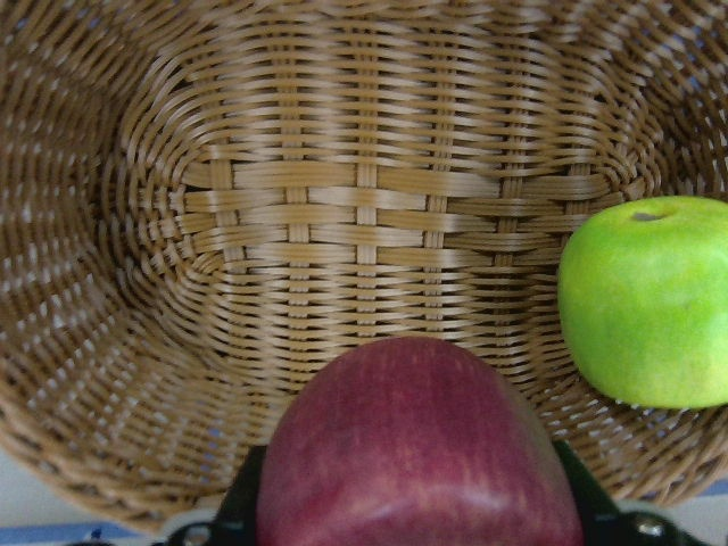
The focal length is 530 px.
In this picture, how far from the camera is pixel (x=43, y=527)?
a: 22 in
b: 10 in
b
Say the depth of the red apple near (x=414, y=455).
a: 6 in
b: 4 in
b
How far is the basket floor near (x=341, y=205) from where the picture was taken?
a: 9 in
b: 6 in
a
20 in — is pixel (x=689, y=484) closer than that to the camera?
a: No
b: Yes
b
